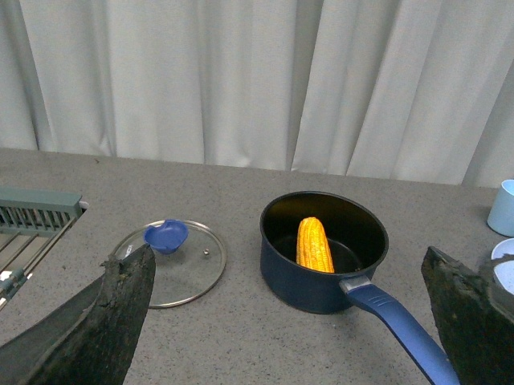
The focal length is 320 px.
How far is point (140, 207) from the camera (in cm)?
59.2
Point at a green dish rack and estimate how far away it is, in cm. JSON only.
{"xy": [34, 216], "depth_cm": 61.0}
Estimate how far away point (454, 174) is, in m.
0.725
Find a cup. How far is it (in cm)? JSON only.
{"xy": [500, 220], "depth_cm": 57.9}
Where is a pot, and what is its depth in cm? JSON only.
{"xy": [356, 233], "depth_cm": 48.6}
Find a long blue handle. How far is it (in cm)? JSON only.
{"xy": [368, 297], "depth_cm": 33.7}
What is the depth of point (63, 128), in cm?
71.2
